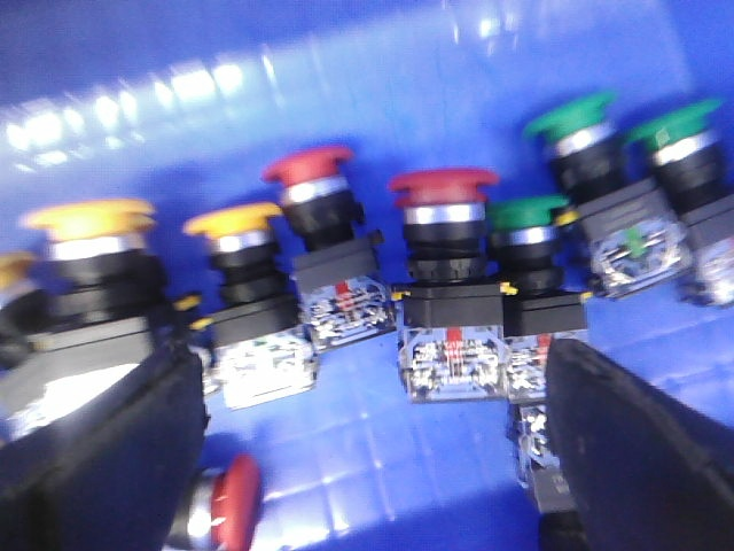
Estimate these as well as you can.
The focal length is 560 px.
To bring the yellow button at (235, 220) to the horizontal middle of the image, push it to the right.
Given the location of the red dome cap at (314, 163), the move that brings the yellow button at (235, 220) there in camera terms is 30 mm to the right, 22 mm up and 3 mm forward.
